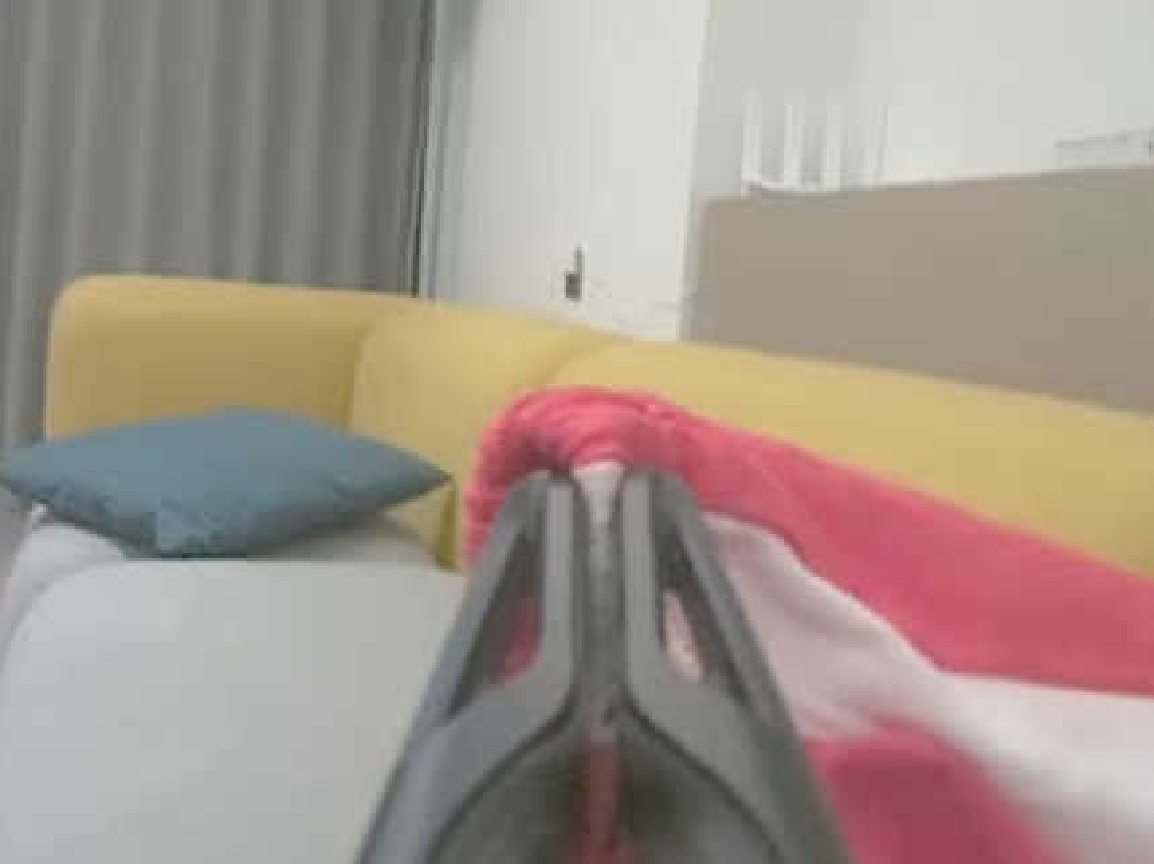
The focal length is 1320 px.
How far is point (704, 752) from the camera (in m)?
0.075
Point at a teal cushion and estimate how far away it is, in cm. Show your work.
Pixel: (250, 478)
Opposite edges: (43, 507), (415, 459)
Apparent size = sqrt((415 - 43)**2 + (507 - 459)**2) = 375 px
Real size ~ 51.1 cm
Depth = focal length * real size / apparent size = 1320 * 51.1 / 375 = 179.9 cm
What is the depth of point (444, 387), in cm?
214.5
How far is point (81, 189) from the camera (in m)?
3.570
